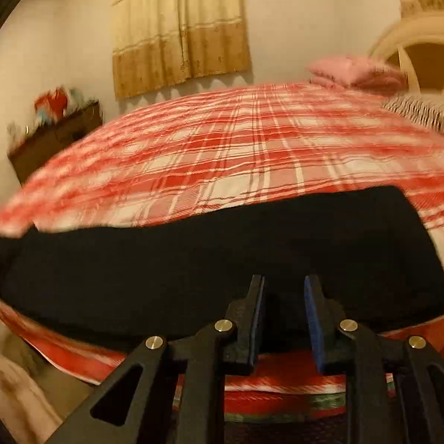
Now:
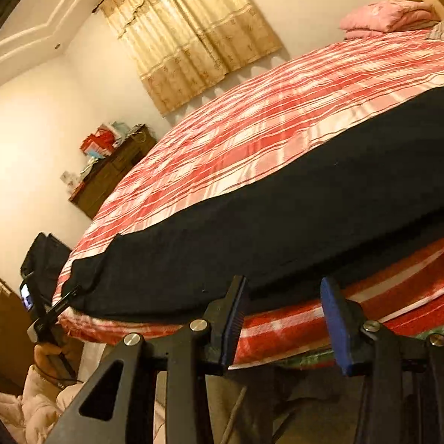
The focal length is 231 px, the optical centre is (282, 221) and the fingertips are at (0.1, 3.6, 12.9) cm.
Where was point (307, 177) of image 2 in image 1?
[174, 248]
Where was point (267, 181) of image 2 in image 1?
[150, 232]
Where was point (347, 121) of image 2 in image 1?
[239, 190]
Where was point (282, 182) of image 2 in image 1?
[158, 242]
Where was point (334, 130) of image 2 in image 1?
[224, 195]
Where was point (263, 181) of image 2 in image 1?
[148, 231]
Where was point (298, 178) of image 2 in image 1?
[169, 245]
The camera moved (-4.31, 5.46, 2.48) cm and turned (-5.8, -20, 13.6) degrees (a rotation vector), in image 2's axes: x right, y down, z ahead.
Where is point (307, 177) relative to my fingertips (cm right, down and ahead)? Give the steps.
In image 1: (174, 248)
Lens distortion: too large to triangulate
Estimated depth ≈ 21.9 cm
Right of the camera = (x - centre x) * depth / focal length = (307 - 282) * 21.9 / 231 = 2.4 cm
Down from the camera = (y - centre y) * depth / focal length = (177 - 221) * 21.9 / 231 = -4.2 cm
From the fingertips = (right, down, depth) - fingertips = (2.4, -4.2, 21.9) - (0.1, 3.6, 12.9) = (2.3, -7.8, 9.0) cm
Is that point where the fingertips would close? no
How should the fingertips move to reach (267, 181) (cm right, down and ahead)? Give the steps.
In image 1: (150, 232)
Lens distortion: too large to triangulate
Estimated depth ≈ 25.5 cm
Right of the camera = (x - centre x) * depth / focal length = (267 - 282) * 25.5 / 231 = -1.7 cm
Down from the camera = (y - centre y) * depth / focal length = (181 - 221) * 25.5 / 231 = -4.4 cm
From the fingertips = (right, down, depth) - fingertips = (-1.7, -4.4, 25.5) - (0.1, 3.6, 12.9) = (-1.8, -8.0, 12.6) cm
Is that point where the fingertips would close? no
